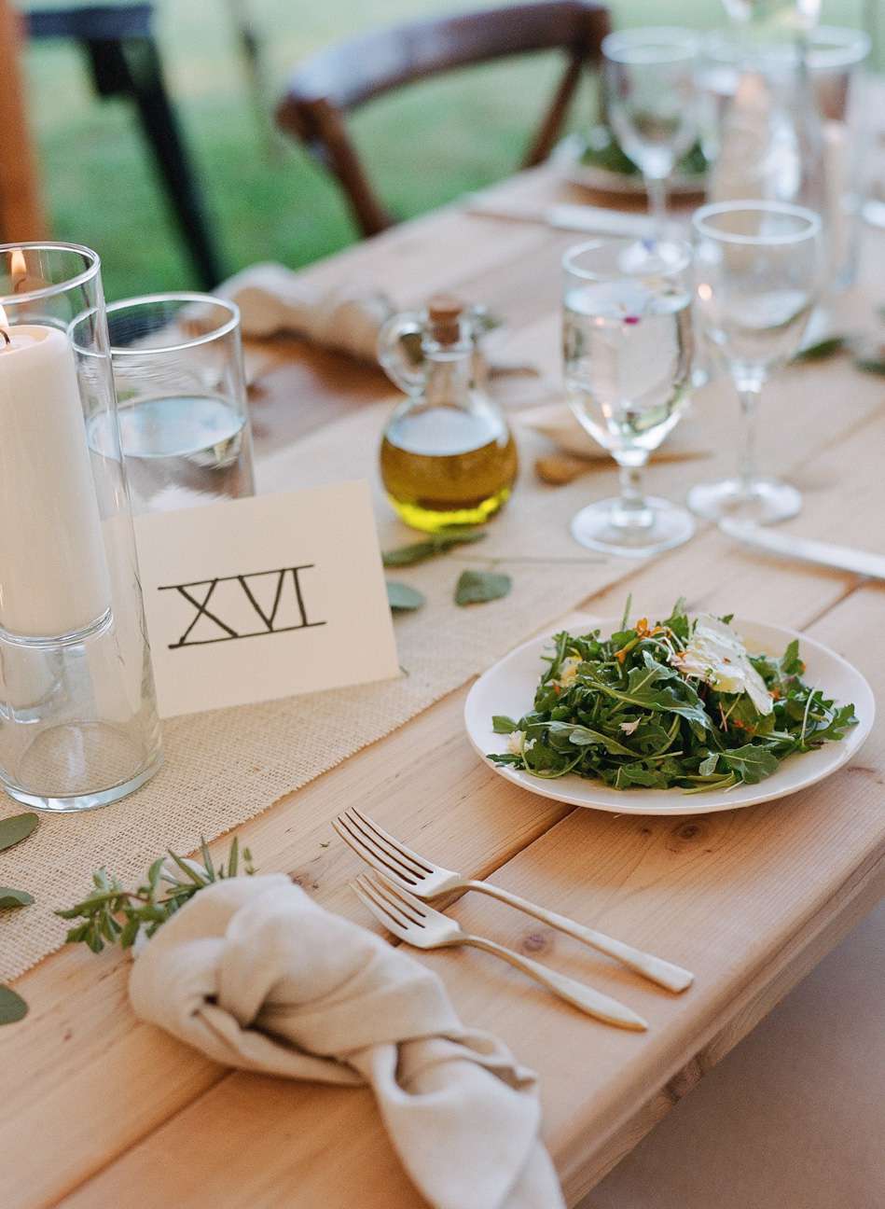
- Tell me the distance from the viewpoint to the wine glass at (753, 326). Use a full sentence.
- The distance between the lens and the wine glass at (753, 326) is 48.7 inches.
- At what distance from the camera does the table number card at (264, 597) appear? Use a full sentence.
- The table number card at (264, 597) has a depth from the camera of 43.8 inches.
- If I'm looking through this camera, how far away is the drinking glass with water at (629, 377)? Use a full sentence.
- The distance between the lens and the drinking glass with water at (629, 377) is 46.6 inches.
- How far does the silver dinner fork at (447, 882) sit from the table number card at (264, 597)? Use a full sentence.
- The segment joining the table number card at (264, 597) and the silver dinner fork at (447, 882) has a length of 9.3 inches.
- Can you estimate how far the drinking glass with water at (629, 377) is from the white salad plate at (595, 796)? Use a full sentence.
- The segment joining the white salad plate at (595, 796) and the drinking glass with water at (629, 377) has a length of 11.9 inches.
